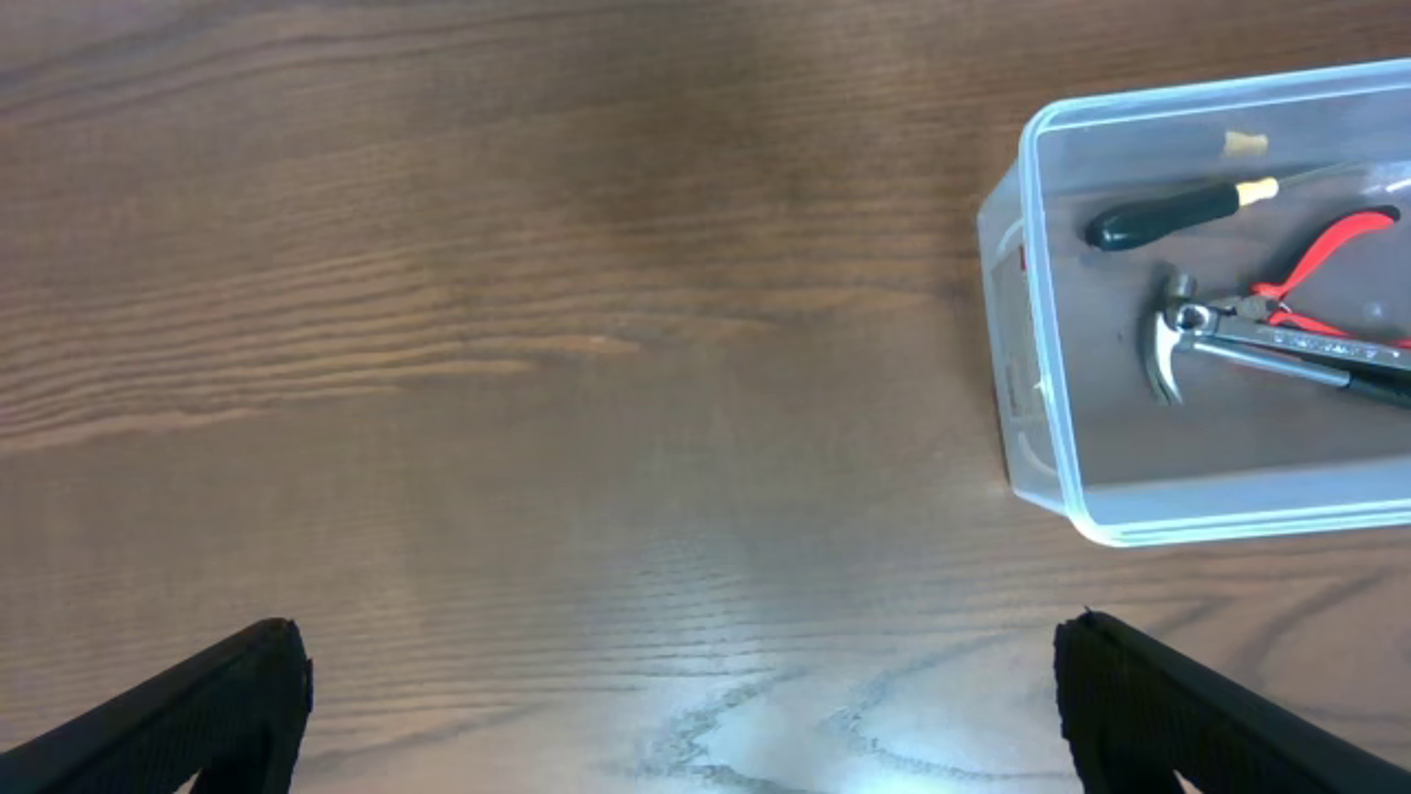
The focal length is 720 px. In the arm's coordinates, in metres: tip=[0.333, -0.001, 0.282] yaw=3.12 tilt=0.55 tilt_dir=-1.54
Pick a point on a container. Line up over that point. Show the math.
Container: at (1275, 459)
Where the gripper would land: (724, 513)
Error right in the picture ≈ 0.295 m
Error up in the picture ≈ 0.031 m
Picture right, in the arm's axes = (cos(yaw), sin(yaw)) = (cos(3.12), sin(3.12)) = (-1.000, 0.022)
Picture up, in the arm's axes = (-sin(yaw), cos(yaw)) = (-0.022, -1.000)
Move = error right * picture right + error up * picture up = 0.295 * (-1.000, 0.022) + 0.031 * (-0.022, -1.000) = (-0.296, -0.025) m
Target = tip + move = (0.333, -0.001) + (-0.296, -0.025) = (0.037, -0.026) m
Length of the move = sqrt((-0.296)^2 + (-0.025)^2) = 0.297 m
Lined up before moving (within 0.02 m)? 0.297 >= 0.02, so no
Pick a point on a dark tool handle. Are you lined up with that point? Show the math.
Dark tool handle: at (1134, 223)
Where the gripper would land: (724, 513)
Error right in the picture ≈ 0.213 m
Error up in the picture ≈ 0.154 m
Picture right, in the arm's axes = (cos(yaw), sin(yaw)) = (cos(3.12), sin(3.12)) = (-1.000, 0.022)
Picture up, in the arm's axes = (-sin(yaw), cos(yaw)) = (-0.022, -1.000)
Move = error right * picture right + error up * picture up = 0.213 * (-1.000, 0.022) + 0.154 * (-0.022, -1.000) = (-0.216, -0.149) m
Target = tip + move = (0.333, -0.001) + (-0.216, -0.149) = (0.117, -0.150) m
Length of the move = sqrt((-0.216)^2 + (-0.149)^2) = 0.262 m
Lined up (within 0.02 m)? 0.262 >= 0.02, so no
